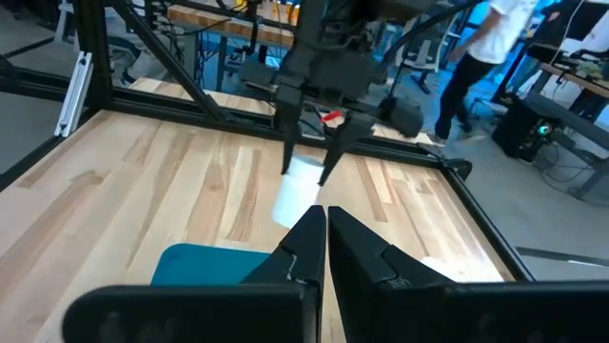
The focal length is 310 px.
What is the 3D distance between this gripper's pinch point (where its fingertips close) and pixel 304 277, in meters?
0.050

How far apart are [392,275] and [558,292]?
28 millimetres

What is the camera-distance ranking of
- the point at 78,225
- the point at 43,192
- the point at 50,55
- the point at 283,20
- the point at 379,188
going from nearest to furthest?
the point at 78,225
the point at 43,192
the point at 379,188
the point at 283,20
the point at 50,55

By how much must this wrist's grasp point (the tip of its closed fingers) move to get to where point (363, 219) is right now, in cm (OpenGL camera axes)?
(9.1, -6.2, -39.7)

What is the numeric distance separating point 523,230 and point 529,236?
6.0 cm

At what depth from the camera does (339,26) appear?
0.252 m

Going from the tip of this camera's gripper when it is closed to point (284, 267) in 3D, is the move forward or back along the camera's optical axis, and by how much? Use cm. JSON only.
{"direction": "back", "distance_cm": 4.5}

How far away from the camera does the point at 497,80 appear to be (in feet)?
15.325

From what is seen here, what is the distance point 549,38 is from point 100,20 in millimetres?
4380

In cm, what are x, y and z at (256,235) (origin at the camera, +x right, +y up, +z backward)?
(-6.2, -9.0, -42.6)

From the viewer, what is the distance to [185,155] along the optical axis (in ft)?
1.749

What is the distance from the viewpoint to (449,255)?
479 mm

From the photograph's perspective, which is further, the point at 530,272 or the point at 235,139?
the point at 235,139

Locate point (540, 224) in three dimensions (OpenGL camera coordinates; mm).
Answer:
(1753, -398, -2246)

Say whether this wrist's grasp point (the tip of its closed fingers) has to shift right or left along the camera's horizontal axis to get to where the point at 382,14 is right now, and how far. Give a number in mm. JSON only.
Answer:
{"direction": "right", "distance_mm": 56}

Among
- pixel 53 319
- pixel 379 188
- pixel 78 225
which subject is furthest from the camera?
pixel 379 188

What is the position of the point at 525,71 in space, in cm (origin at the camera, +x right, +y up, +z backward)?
(280.9, 122.8, -384.3)

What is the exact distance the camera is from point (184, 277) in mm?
321

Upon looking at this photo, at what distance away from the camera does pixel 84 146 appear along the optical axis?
0.493 m

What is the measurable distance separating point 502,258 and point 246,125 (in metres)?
0.516

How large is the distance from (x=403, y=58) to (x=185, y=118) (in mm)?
3092

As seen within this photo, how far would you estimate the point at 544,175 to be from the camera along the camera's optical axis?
2.942 metres

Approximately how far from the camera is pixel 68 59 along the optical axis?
2.777m

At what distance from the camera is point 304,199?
31.1 centimetres

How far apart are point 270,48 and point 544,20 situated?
3590 mm

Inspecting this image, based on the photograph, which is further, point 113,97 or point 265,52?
point 265,52

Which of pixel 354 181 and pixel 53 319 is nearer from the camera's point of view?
pixel 53 319
